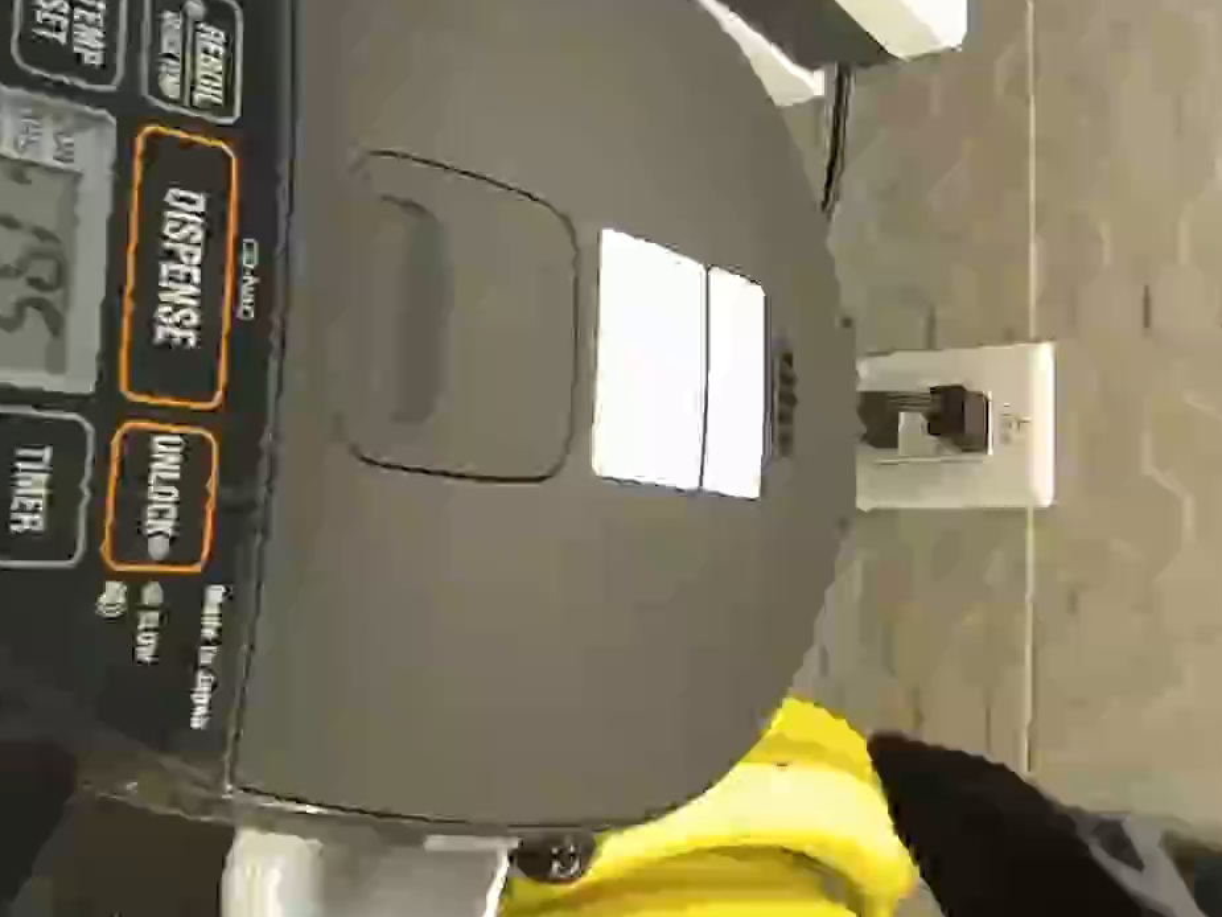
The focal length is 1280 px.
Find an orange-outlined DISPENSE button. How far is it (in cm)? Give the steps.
Location: (185, 176)
Edges: (171, 406), (188, 132)
Apparent span = sqrt((188 - 171)^2 + (406 - 132)^2) = 275 px
Actual span: about 4.5 cm
Distance = focal length * actual span / apparent span = 1280 * 4.5 / 275 = 20.9 cm
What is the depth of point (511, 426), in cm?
25.0
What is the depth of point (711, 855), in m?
0.490
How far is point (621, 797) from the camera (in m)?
0.283
